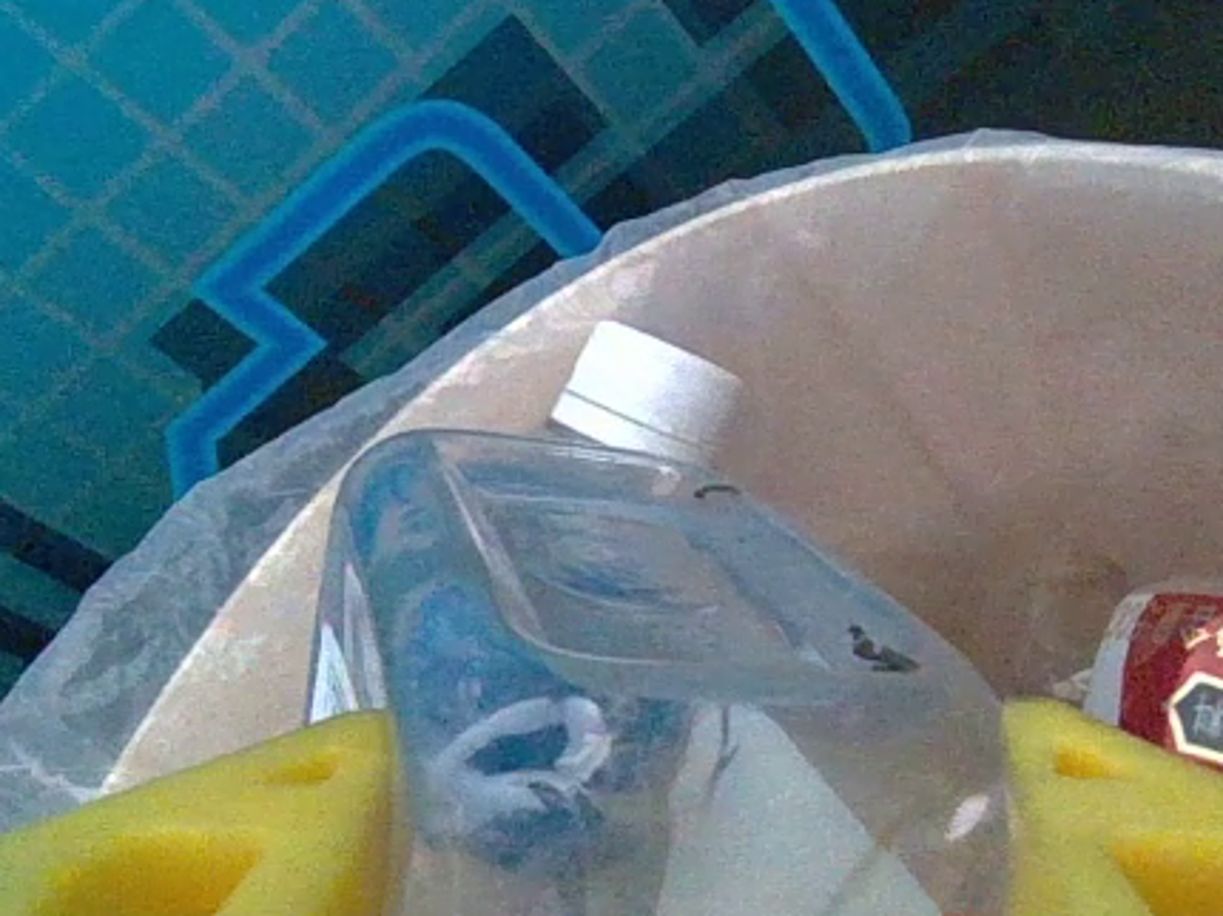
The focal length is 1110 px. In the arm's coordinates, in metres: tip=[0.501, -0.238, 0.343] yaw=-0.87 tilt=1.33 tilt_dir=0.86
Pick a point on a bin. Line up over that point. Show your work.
Bin: at (1099, 339)
Spot straight below the gripper: (731, 804)
Offset right in the picture ≈ 0.038 m
Offset up in the picture ≈ 0.088 m
Picture right, in the arm's axes = (cos(yaw), sin(yaw)) = (cos(-0.87), sin(-0.87)) = (0.645, -0.764)
Picture up, in the arm's axes = (-sin(yaw), cos(yaw)) = (0.764, 0.645)
Move = offset right * picture right + offset up * picture up = 0.038 * (0.645, -0.764) + 0.088 * (0.764, 0.645) = (0.092, 0.028) m
Target = tip + move = (0.501, -0.238) + (0.092, 0.028) = (0.593, -0.210) m
Length of the move = sqrt(0.092^2 + 0.028^2) = 0.096 m
Lined up to begin with (within 0.02 m)? 0.096 >= 0.02, so no
